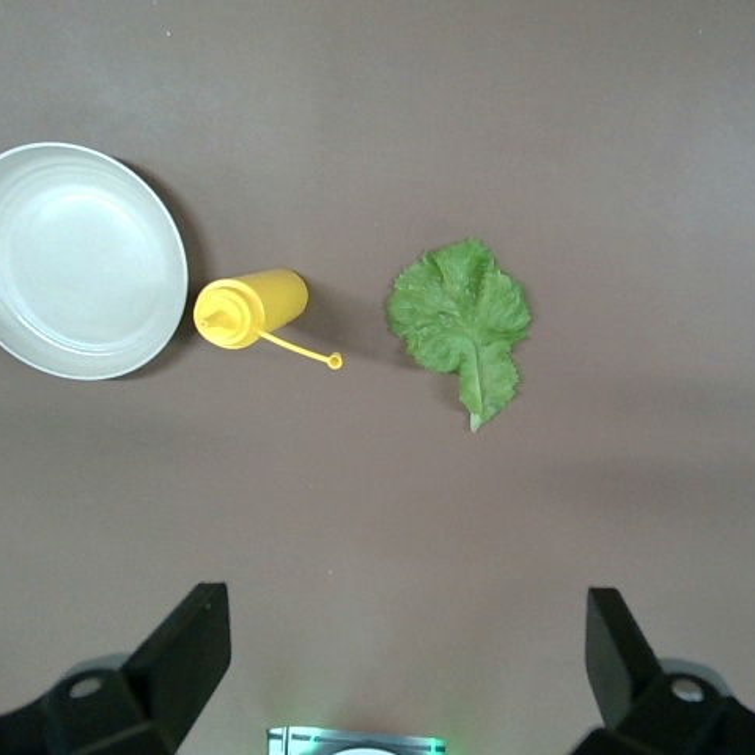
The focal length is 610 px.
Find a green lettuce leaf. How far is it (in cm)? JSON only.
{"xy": [461, 315], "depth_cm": 53.0}
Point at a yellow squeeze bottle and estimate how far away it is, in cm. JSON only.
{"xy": [254, 307], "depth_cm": 40.9}
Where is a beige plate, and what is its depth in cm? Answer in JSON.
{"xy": [71, 260], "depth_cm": 53.1}
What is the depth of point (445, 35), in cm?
49.0
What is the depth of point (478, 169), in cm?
51.7
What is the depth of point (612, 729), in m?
0.091
